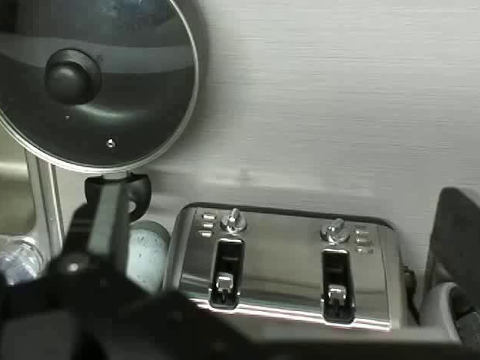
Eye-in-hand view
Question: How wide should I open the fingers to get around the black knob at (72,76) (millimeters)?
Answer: Around 53 millimeters across.

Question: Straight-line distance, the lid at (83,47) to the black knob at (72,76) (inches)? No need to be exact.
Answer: roughly 2 inches

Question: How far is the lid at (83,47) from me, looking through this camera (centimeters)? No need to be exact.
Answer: It's 57 centimeters away.

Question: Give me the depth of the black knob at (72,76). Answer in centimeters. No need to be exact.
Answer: 54 centimeters or so.

